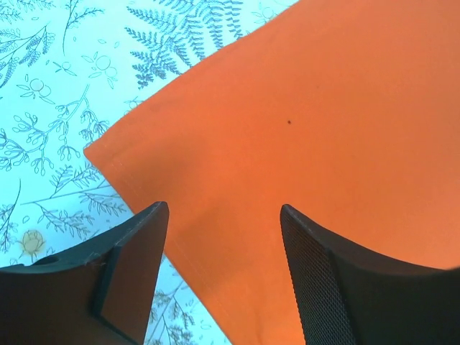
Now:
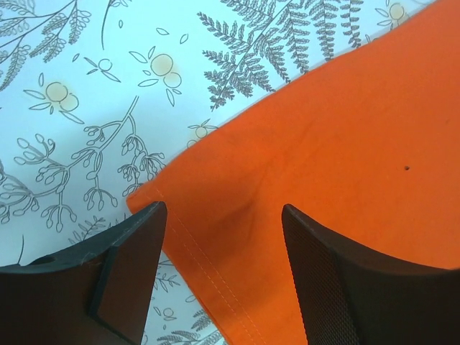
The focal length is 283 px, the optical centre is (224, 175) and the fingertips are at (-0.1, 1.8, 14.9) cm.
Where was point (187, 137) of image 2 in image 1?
[123, 109]
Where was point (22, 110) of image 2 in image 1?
[16, 97]
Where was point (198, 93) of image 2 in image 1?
[129, 80]
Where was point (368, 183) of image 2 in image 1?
[259, 135]
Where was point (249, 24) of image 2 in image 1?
[160, 31]
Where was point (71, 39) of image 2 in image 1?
[44, 51]
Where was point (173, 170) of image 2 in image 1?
[115, 131]
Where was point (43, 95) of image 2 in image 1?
[28, 87]
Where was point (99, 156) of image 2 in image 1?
[66, 124]
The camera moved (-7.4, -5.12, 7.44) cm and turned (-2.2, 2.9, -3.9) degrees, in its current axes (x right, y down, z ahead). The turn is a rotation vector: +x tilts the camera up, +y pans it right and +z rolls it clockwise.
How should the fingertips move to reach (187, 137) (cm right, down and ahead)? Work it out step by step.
In image 1: (123, 109)
Lens distortion: small
Corrected for the turn = (123, 109) rotated by (2.2, -2.9, 3.9) degrees = (111, 89)
Parallax in x = 111 - 187 = -76 px
Pixels from centre = 111 - 224 = -113 px
Depth = (focal length × move right - pixels from centre × move ahead) / parallax = (283 × (-7.4) - (-113) × 7.44) / (-76) = (-2094.2 - (-840.72)) / (-76) = -1253.48 / (-76) = 16.5 cm
Right of the camera = (x - centre x) × depth / focal length = (187 - 224) × 16.5 / 283 = -2.2 cm
Down from the camera = (y - centre y) × depth / focal length = (137 - 175) × 16.5 / 283 = -2.2 cm
From the fingertips = (right, down, depth) - fingertips = (-2.2, -2.2, 16.5) - (-0.1, 1.8, 14.9) = (-2.1, -4.0, 1.6) cm
If I closed now, would that point be between the fingertips? no
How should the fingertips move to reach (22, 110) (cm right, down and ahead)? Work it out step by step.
In image 1: (16, 97)
Lens distortion: small
Corrected for the turn = (16, 97) rotated by (2.2, -2.9, 3.9) degrees = (-3, 67)
Parallax in y = 67 - 110 = -43 px
Pixels from centre = 67 - 175 = -108 px
Depth = (focal length × move down - pixels from centre × move ahead) / parallax = (283 × (-5.12) - (-108) × 7.44) / (-43) = (-1448.96 - (-803.52)) / (-43) = -645.44 / (-43) = 15.0 cm
Right of the camera ≈ -10.9 cm
Down from the camera ≈ -3.5 cm
From the fingertips = (right, down, depth) - fingertips = (-10.9, -3.5, 15.0) - (-0.1, 1.8, 14.9) = (-10.8, -5.3, 0.1) cm
If I closed now, would that point be between the fingertips? no
